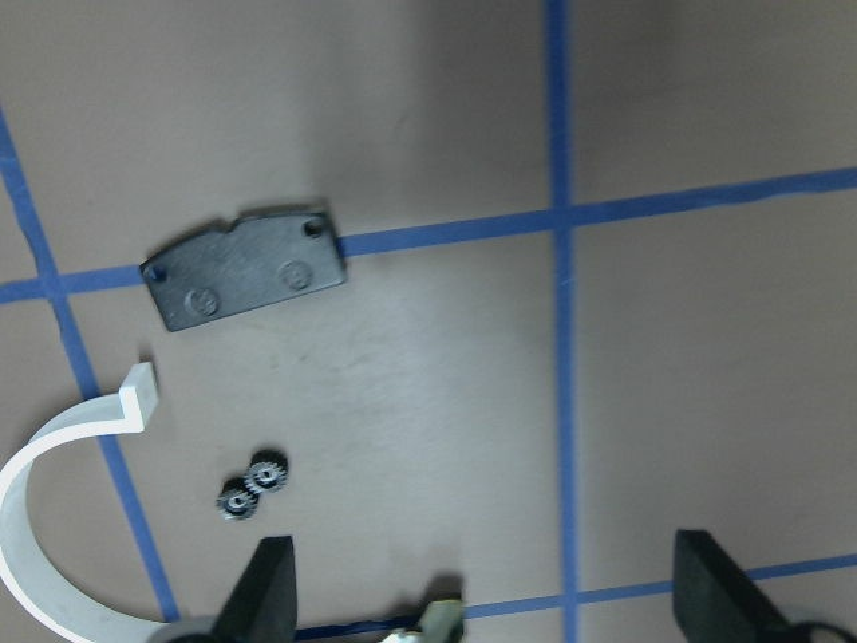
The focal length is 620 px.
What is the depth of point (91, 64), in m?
0.259
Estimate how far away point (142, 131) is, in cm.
27.0
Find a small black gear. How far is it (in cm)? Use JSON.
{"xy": [265, 476], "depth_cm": 33.2}
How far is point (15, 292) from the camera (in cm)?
29.5
